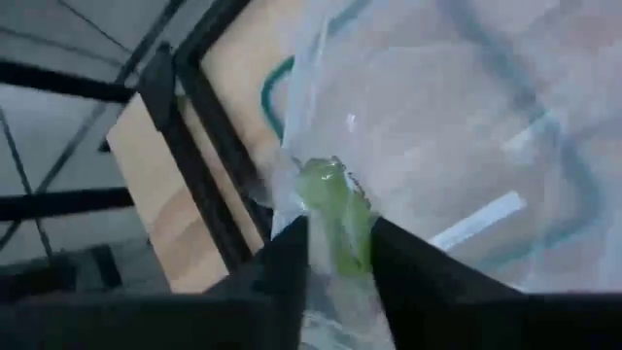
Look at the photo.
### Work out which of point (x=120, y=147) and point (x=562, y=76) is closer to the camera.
Pretty sure it's point (x=562, y=76).

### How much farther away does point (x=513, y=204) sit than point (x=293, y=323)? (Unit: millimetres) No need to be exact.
Something like 133 mm.

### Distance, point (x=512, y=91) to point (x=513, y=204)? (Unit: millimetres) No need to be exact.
Roughly 73 mm.

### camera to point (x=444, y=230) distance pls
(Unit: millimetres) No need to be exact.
About 223 mm from the camera.

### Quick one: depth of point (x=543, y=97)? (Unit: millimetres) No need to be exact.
It's roughly 197 mm from the lens.

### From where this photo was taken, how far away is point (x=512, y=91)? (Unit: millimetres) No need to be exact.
That's 201 mm.

